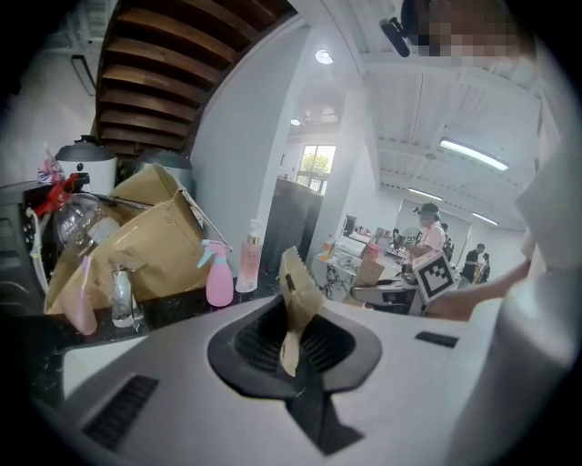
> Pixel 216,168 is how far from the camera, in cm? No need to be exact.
109 centimeters
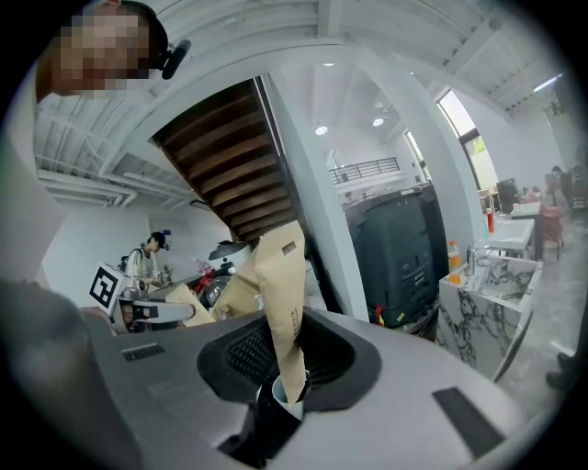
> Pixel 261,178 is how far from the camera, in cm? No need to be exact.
185 centimeters
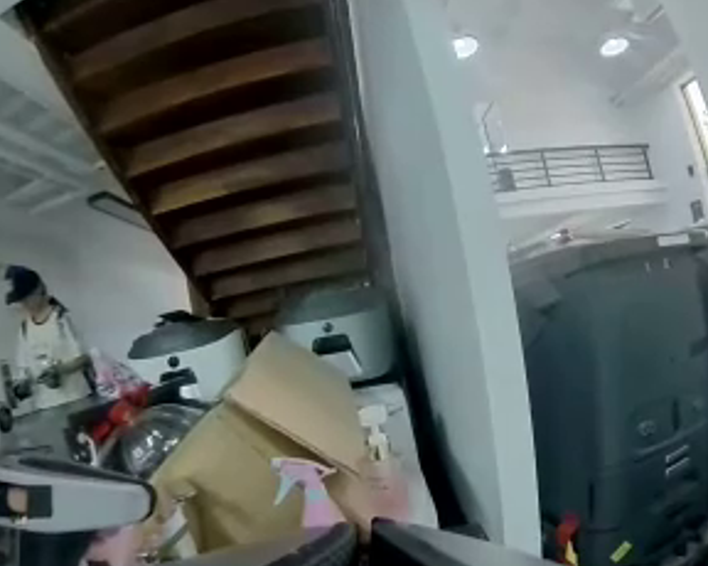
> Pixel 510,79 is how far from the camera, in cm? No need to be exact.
407 centimeters
